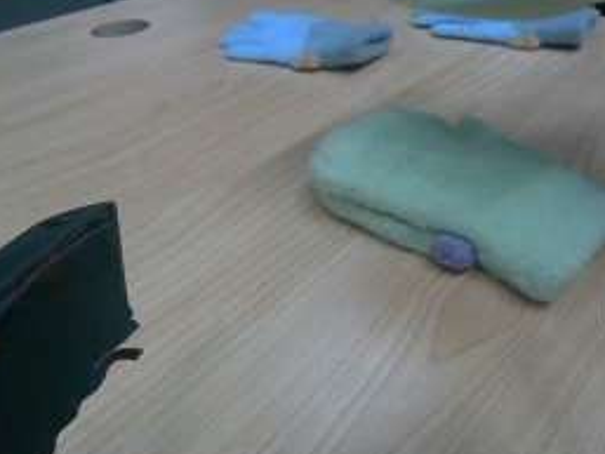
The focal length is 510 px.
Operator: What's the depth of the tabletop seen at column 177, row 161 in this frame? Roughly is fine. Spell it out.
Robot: twenty-six centimetres
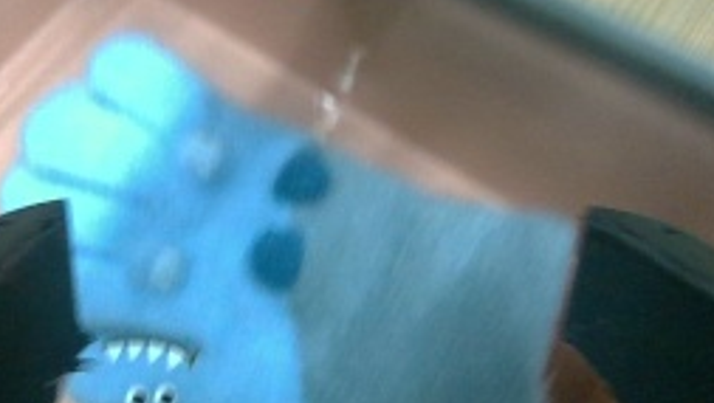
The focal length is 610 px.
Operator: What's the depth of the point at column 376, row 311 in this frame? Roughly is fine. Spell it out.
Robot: thirteen centimetres
